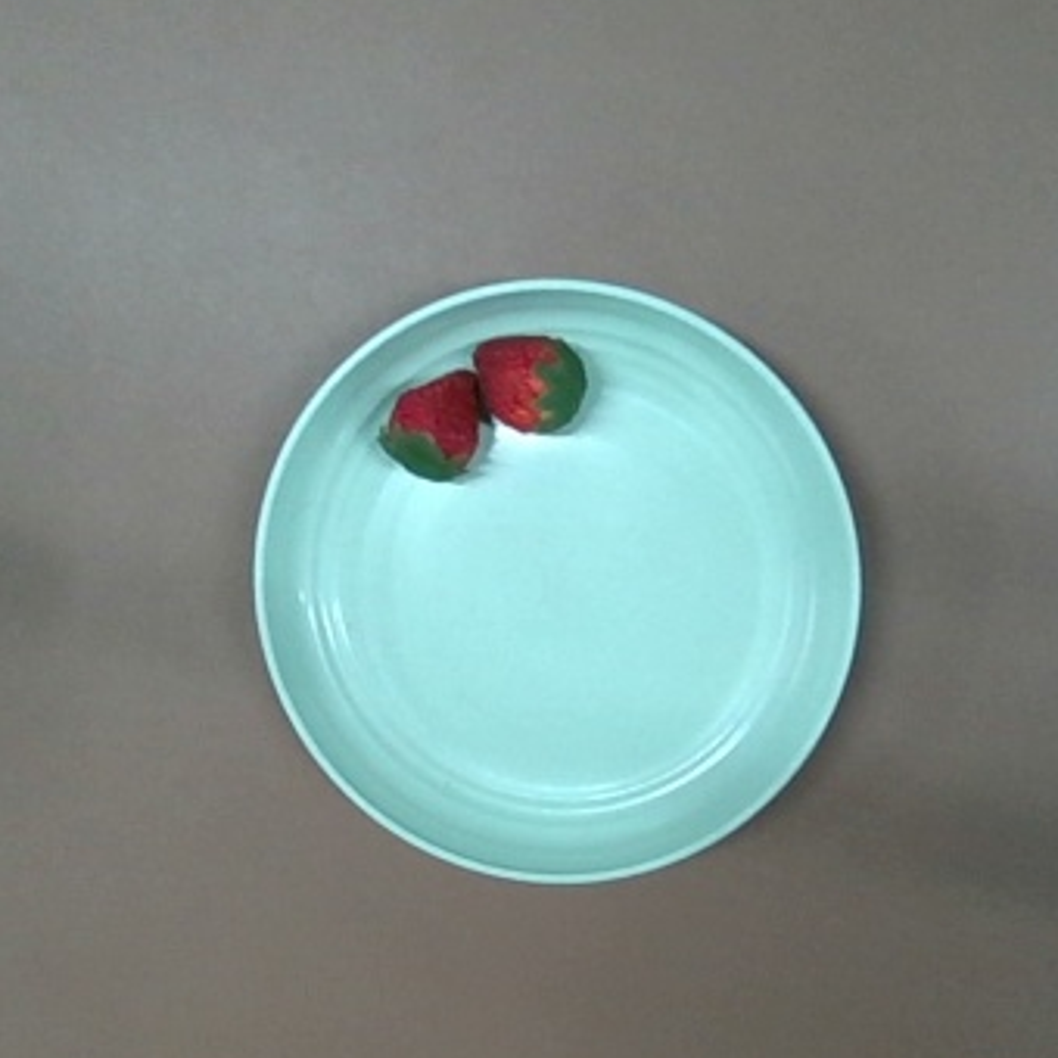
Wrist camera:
Operator: If the plate @ (564, 658) were used as a stand-in for the size of the small red strawberry @ (530, 371), would that overestimate or underestimate the size of the small red strawberry @ (530, 371)?
Robot: overestimate
Operator: If the plate @ (564, 658) and the small red strawberry @ (530, 371) were each laid flat in a case, which would need the longer case, the plate @ (564, 658) or the small red strawberry @ (530, 371)?
Robot: the plate
